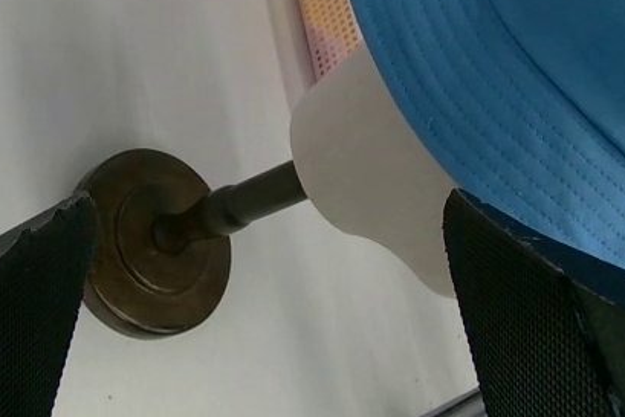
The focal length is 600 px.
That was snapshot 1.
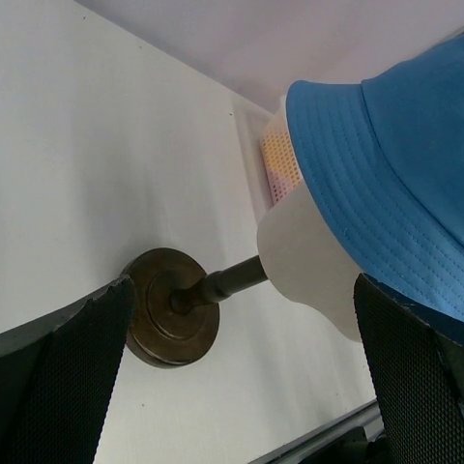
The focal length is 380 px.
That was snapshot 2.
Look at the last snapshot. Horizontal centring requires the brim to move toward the left.
